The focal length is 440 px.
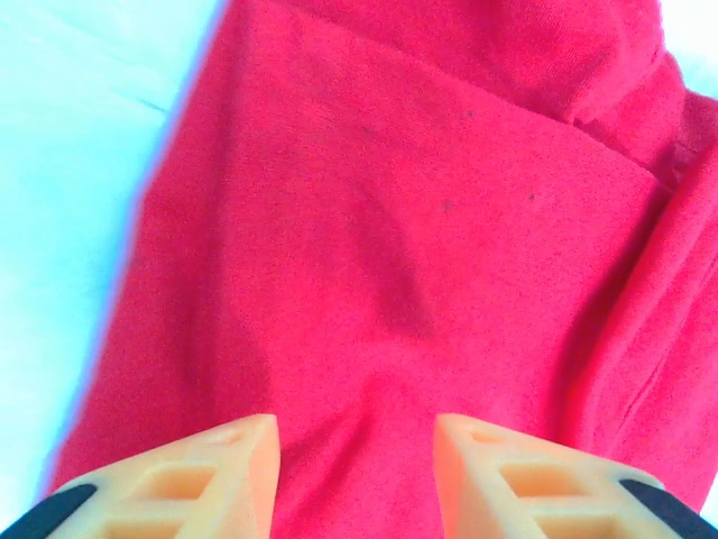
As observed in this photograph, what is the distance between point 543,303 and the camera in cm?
13.4

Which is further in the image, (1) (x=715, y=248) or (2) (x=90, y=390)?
(1) (x=715, y=248)

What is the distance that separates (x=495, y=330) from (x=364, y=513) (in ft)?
0.208

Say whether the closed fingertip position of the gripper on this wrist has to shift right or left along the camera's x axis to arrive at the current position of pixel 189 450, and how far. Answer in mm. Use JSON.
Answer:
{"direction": "left", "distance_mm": 28}

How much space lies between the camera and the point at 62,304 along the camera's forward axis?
84 millimetres

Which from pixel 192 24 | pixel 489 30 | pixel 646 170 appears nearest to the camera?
pixel 192 24

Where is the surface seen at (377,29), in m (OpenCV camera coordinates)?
(0.006, -0.056, 0.101)

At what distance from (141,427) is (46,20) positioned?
0.263ft

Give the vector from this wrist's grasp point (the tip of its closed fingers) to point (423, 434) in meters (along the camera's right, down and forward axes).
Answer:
(0.019, 0.011, 0.033)

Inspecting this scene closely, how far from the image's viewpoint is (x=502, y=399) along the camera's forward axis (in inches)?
5.33

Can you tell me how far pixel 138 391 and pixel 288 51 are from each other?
0.260ft

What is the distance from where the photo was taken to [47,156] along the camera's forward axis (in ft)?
0.259

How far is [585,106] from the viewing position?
123 mm

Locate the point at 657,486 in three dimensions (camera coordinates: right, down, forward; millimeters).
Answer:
(44, 31, 62)

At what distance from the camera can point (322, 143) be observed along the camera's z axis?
10.0 cm

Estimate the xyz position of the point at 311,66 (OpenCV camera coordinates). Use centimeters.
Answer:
(-0.9, -4.5, 9.6)

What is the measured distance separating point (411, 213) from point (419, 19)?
0.151 ft

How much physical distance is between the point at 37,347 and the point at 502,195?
11.4 centimetres

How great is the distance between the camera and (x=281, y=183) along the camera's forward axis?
0.098m

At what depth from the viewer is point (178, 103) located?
0.087 m

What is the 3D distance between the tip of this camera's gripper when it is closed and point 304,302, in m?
0.032

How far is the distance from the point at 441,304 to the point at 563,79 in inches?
2.75

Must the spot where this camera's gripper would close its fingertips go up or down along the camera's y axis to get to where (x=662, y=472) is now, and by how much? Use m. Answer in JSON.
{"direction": "down", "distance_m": 0.042}

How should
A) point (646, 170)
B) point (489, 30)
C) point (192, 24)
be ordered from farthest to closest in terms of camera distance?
point (646, 170) > point (489, 30) > point (192, 24)

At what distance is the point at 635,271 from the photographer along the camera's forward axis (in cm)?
14.0

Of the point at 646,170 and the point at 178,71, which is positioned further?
the point at 646,170

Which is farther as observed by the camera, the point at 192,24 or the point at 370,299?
the point at 370,299
